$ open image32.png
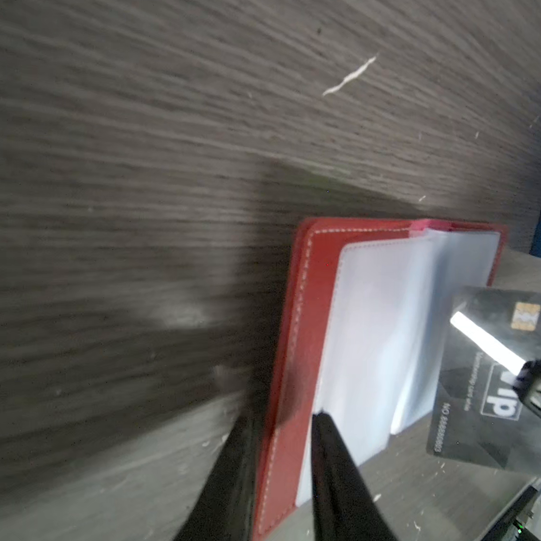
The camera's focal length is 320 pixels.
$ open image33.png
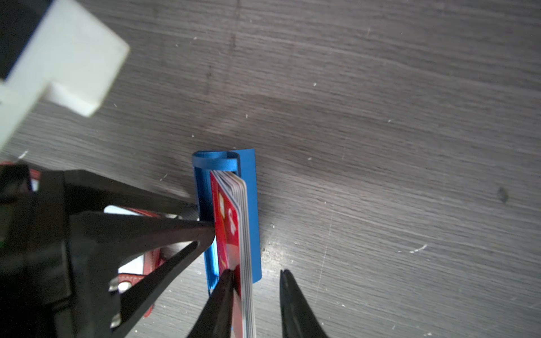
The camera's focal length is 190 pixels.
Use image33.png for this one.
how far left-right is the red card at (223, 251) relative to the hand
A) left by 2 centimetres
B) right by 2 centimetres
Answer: A)
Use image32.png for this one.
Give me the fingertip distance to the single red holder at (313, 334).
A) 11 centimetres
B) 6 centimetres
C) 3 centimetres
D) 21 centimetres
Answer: C)
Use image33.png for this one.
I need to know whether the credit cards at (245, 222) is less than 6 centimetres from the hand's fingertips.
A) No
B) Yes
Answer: B)
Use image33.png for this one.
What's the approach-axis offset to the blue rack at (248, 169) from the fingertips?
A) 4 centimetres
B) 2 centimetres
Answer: A)
